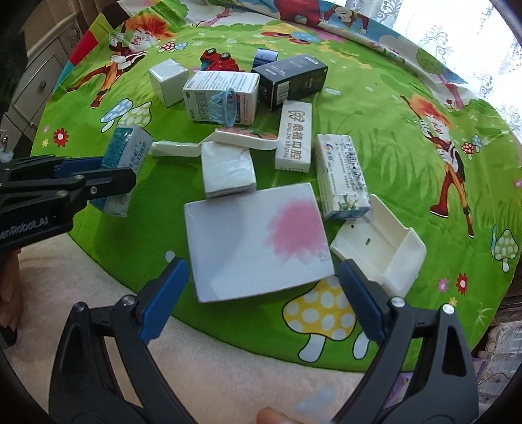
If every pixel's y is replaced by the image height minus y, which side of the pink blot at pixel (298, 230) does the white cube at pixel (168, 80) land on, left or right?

left

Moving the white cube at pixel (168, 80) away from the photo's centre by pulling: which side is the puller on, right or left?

left

